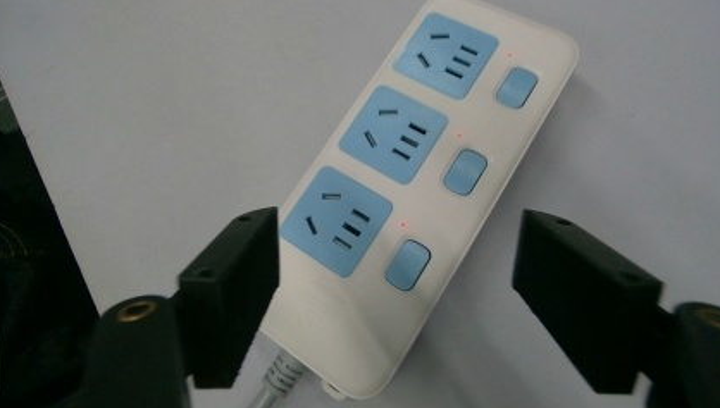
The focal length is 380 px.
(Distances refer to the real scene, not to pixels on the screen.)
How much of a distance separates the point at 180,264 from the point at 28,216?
0.240 metres

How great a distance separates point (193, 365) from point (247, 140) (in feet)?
0.473

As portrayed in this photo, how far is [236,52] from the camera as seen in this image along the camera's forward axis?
0.694 ft

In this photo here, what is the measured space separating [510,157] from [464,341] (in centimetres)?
7.7

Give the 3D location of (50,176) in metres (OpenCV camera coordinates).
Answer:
(-0.174, -0.016, 0.209)

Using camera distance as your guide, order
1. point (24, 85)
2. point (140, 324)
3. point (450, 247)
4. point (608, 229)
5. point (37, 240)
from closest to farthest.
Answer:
point (140, 324)
point (450, 247)
point (608, 229)
point (24, 85)
point (37, 240)

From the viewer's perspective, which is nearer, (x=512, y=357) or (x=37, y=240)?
(x=512, y=357)

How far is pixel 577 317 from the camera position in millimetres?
75

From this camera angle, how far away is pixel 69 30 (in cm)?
23.7

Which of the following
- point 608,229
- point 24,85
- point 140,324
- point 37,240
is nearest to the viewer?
point 140,324

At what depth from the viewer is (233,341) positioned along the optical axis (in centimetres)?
7.2

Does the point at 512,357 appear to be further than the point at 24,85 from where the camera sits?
No

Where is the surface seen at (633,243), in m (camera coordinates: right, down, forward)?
(0.114, 0.017, 0.156)

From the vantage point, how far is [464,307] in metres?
0.159

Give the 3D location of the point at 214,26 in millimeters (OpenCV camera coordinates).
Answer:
(-86, -105, 219)

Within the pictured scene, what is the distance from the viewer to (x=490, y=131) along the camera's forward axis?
0.478 ft

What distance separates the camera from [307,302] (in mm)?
139

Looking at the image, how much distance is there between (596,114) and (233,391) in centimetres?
20.6

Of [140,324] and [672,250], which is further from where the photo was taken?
[672,250]

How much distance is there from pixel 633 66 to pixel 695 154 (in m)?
0.048

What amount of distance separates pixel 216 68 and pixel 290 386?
0.171 metres

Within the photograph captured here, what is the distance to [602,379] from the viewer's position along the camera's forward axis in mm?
70

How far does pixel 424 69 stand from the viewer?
157 millimetres
